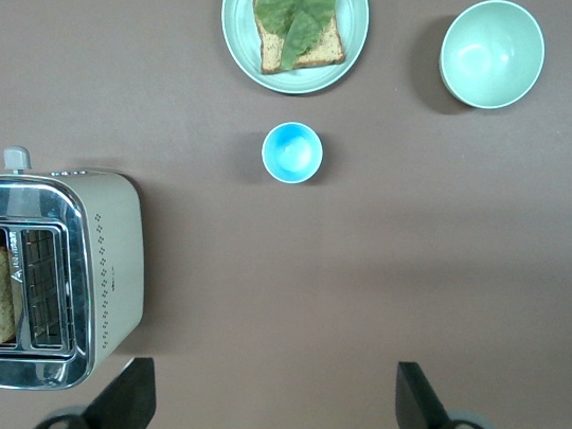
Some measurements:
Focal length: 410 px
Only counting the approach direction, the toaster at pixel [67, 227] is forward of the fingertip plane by 28.1 centimeters.
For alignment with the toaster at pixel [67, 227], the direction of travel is left.
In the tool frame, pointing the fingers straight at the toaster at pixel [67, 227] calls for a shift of 24.4 centimeters to the left and 4.0 centimeters up.
